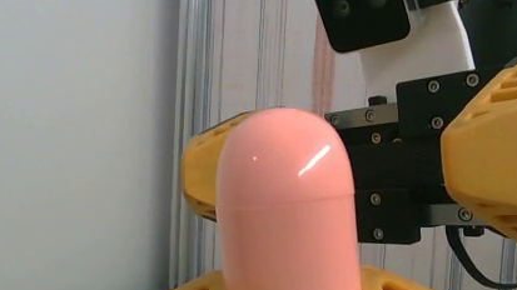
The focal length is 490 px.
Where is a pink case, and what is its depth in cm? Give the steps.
Position in the image: (286, 245)
Edge pixels: (223, 256), (356, 245)
Size in the image = sqrt((356 - 223)^2 + (256 - 245)^2) = 133 px
Actual size ≈ 1.9 cm
Distance from the camera = focal length * actual size / size in the image = 490 * 1.9 / 133 = 7.0 cm
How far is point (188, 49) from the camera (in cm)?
88.3
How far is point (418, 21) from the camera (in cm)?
20.7
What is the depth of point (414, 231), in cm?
20.2
